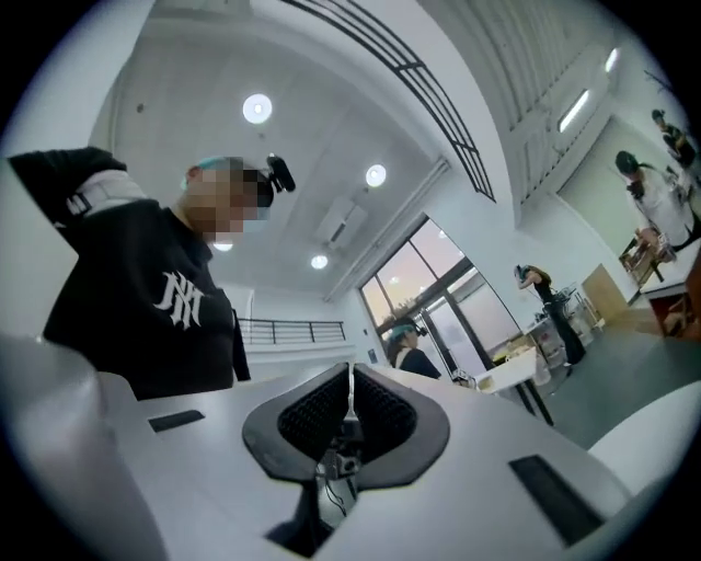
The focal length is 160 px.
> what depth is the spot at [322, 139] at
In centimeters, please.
326.3 centimeters.
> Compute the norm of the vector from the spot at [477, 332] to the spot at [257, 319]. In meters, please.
5.878 meters.
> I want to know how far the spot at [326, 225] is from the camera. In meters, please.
4.743 meters.
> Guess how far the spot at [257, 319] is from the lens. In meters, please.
4.696 meters.
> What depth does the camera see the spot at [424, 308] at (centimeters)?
424.2 centimeters.
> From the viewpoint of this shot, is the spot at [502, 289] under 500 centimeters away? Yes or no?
Yes.
